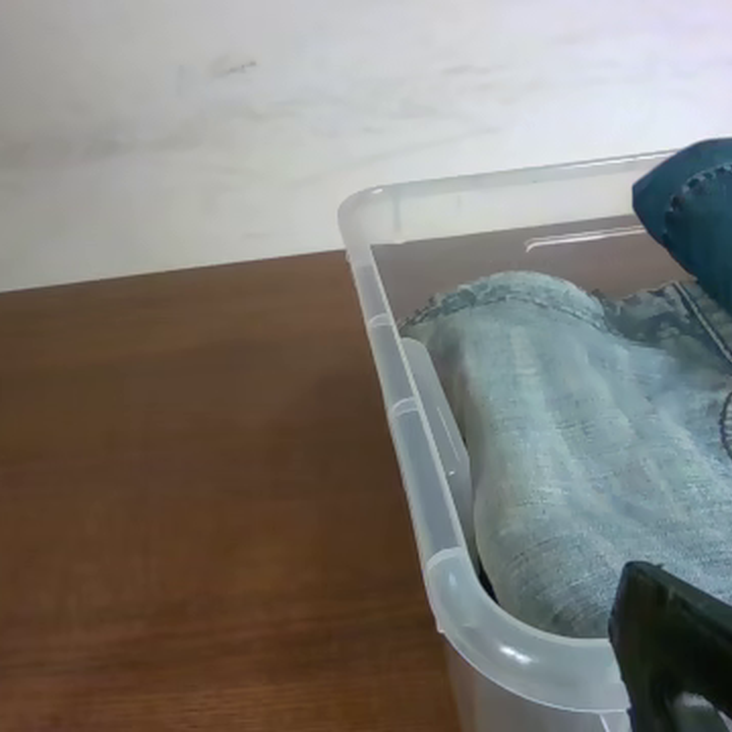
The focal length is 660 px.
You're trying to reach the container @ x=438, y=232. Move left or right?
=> Right
